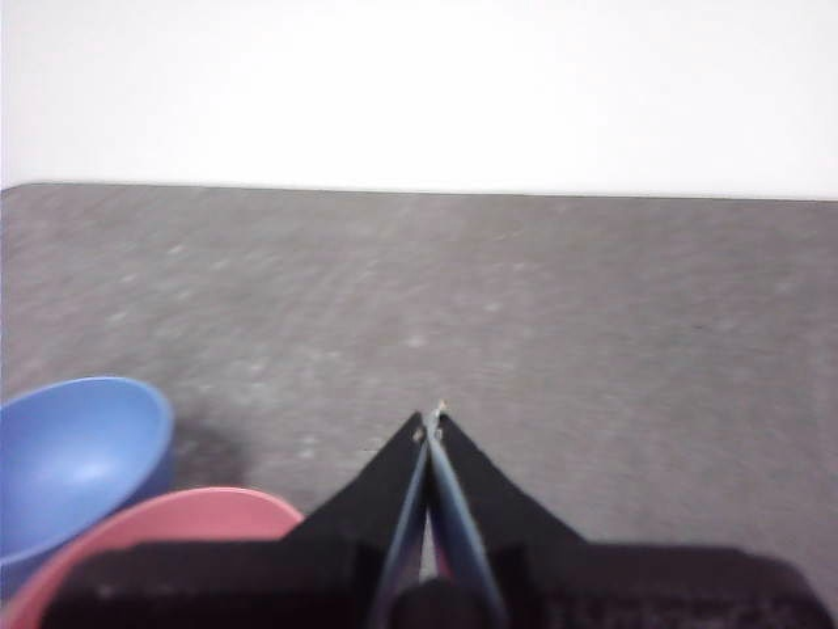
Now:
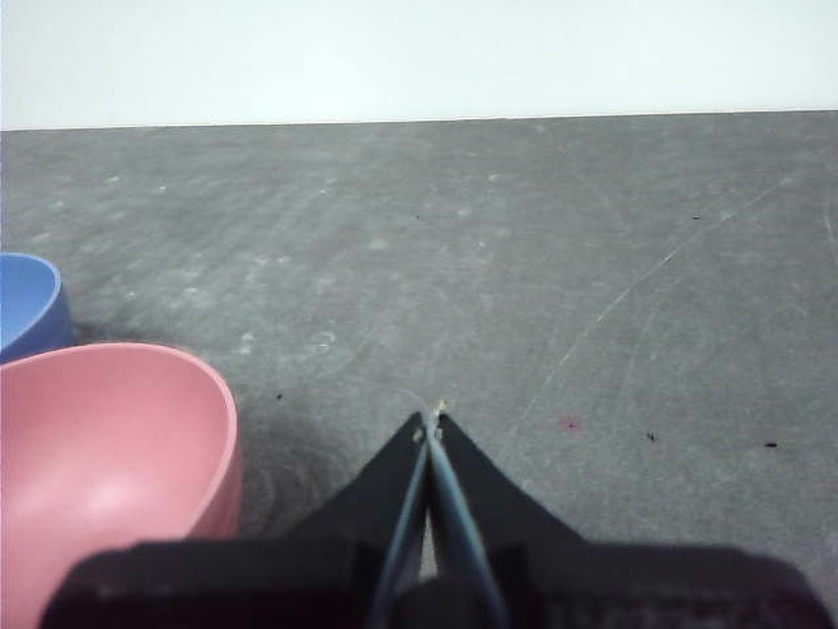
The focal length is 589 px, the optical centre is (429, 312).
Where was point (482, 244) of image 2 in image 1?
[508, 346]
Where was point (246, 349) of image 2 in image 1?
[309, 453]
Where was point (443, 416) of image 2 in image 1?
on the gripper
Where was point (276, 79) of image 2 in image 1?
[320, 150]
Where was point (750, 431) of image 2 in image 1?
hidden
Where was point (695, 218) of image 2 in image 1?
[698, 327]
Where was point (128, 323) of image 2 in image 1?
[205, 420]
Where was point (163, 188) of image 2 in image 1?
[221, 264]
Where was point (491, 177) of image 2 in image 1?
[517, 266]
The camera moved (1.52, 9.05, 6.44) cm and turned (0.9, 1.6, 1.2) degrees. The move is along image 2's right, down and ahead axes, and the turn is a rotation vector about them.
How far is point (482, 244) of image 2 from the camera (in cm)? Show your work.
In image 1: (508, 346)
Lens distortion: small
Corrected for the turn = (508, 346) rotated by (-0.9, -1.6, -1.2) degrees = (492, 354)
Shift in y = 354 − 244 = 110 px
Pixels from centre = 354 − 312 = 42 px
Depth = (focal length × move down − pixels from centre × move ahead) / shift = (589 × 9.05 − 42 × 6.44) / 110 = (5330.45 − 270.48) / 110 = 5059.97 / 110 = 46.0 cm
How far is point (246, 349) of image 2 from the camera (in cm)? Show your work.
In image 1: (309, 453)
Lens distortion: small
Corrected for the turn = (309, 453) rotated by (-0.9, -1.6, -1.2) degrees = (294, 466)
Shift in y = 466 − 349 = 117 px
Pixels from centre = 466 − 312 = 154 px
Depth = (focal length × move down − pixels from centre × move ahead) / shift = (589 × 9.05 − 154 × 6.44) / 117 = (5330.45 − 991.76) / 117 = 4338.69 / 117 = 37.1 cm
